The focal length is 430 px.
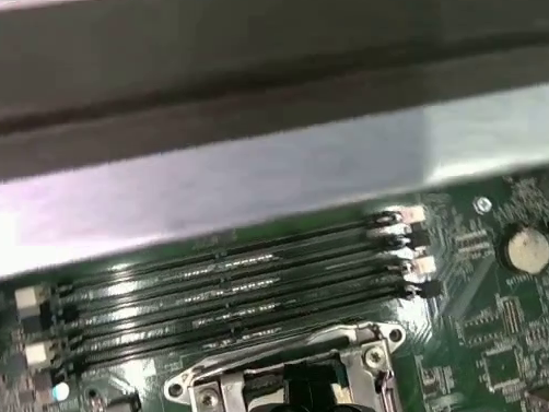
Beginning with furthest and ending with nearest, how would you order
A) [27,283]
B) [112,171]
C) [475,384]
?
[475,384] > [27,283] > [112,171]

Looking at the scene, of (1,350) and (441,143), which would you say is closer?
(441,143)

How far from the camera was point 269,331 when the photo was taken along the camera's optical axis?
18.1cm

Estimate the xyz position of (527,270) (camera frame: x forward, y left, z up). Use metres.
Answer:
(0.188, -0.112, -0.029)

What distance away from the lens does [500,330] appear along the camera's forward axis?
7.52 inches

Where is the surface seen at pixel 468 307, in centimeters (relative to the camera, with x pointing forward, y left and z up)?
(19.0, -8.7, -4.6)

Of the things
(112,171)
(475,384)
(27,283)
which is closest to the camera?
(112,171)

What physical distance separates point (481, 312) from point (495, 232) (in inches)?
1.45

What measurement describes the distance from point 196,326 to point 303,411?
77 mm

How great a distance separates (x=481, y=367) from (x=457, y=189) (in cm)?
8.1

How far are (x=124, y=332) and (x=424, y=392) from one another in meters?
0.131

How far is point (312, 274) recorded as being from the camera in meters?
0.184

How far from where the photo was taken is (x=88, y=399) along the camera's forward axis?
0.173 metres

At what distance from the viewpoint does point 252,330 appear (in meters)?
0.180

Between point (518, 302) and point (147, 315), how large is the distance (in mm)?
165

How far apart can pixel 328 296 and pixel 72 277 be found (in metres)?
0.104

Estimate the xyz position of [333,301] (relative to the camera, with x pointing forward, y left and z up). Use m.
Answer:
(0.183, -0.025, -0.041)

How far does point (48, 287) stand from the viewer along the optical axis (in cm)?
16.4

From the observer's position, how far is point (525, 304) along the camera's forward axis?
193 mm

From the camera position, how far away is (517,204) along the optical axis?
7.73 inches

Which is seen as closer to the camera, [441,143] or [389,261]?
[441,143]

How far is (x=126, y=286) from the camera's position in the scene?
176 mm

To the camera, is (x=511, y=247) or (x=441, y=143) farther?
(x=511, y=247)
